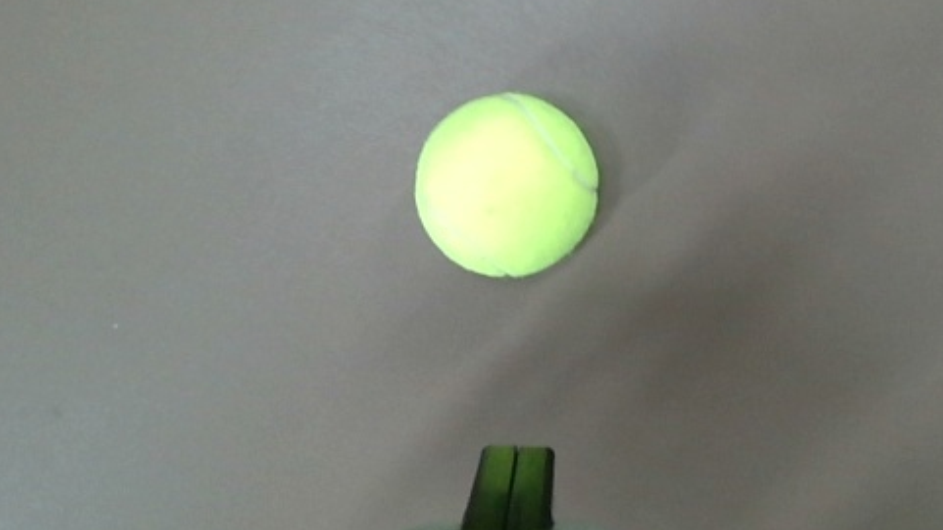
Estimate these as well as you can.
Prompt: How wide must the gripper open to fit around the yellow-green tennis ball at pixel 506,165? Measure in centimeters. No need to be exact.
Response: Roughly 6 centimeters.

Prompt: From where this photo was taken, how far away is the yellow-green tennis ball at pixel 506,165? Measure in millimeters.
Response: Around 255 millimeters.

